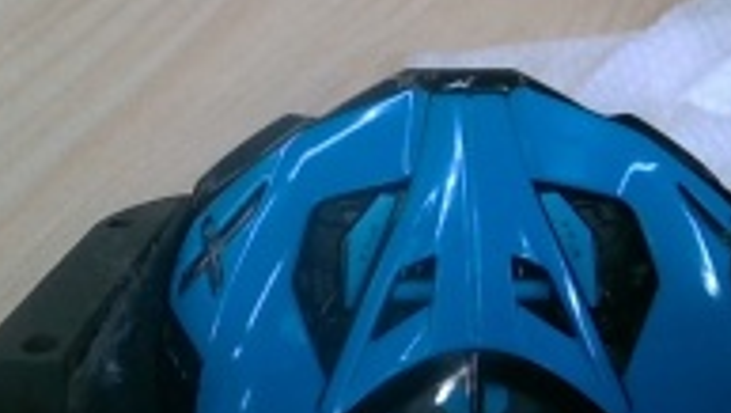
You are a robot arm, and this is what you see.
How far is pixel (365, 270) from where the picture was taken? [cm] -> 7.5 centimeters
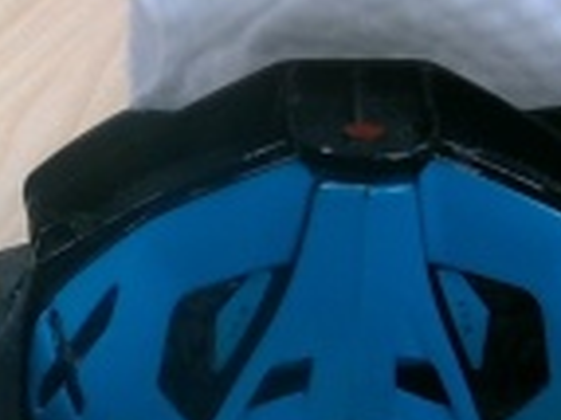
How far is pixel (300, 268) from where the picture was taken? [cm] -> 7.2 centimeters
